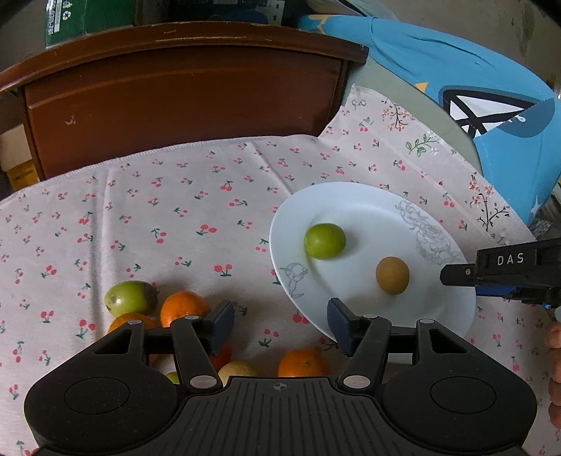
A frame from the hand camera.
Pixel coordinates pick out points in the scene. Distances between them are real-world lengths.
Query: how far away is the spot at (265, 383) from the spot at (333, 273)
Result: 15.1 cm
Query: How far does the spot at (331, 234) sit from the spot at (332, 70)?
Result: 26.7 cm
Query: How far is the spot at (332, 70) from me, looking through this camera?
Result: 31.4 cm
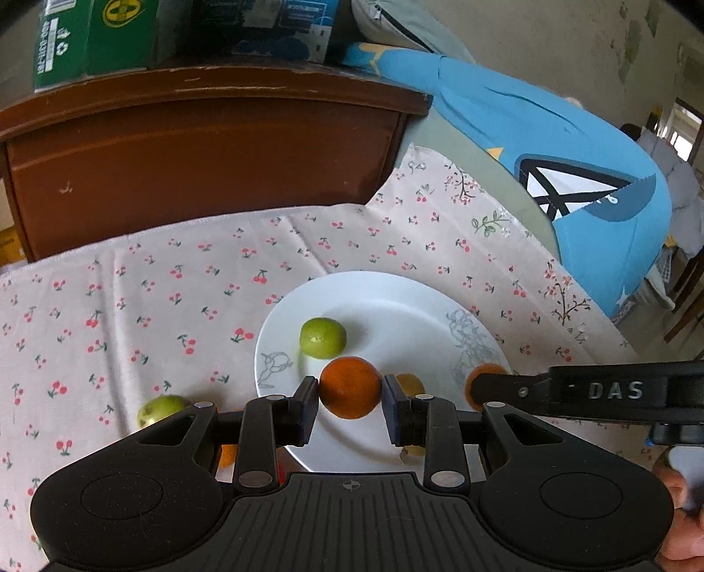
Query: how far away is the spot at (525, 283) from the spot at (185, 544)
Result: 32.5 cm
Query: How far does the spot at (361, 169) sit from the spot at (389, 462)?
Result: 32.9 cm
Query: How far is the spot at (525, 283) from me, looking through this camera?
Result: 29.1 cm
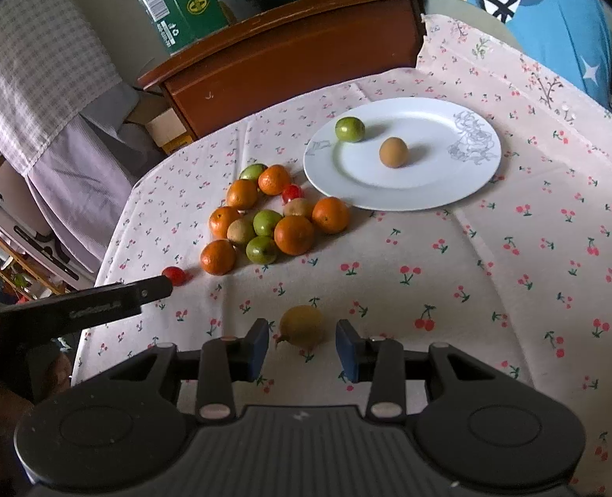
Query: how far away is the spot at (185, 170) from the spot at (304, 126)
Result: 20.2 cm
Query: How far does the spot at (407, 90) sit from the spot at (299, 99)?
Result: 17.5 cm
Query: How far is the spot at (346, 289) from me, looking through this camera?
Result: 20.1 cm
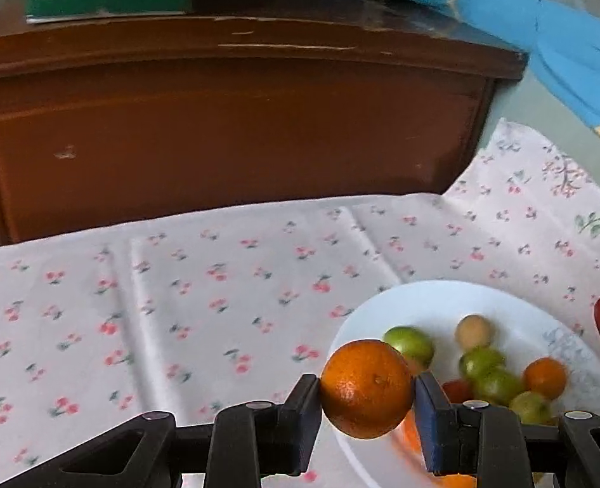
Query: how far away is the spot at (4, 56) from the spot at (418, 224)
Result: 36.6 cm
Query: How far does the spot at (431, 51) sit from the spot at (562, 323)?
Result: 25.0 cm
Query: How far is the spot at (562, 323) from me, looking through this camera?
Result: 34.3 cm
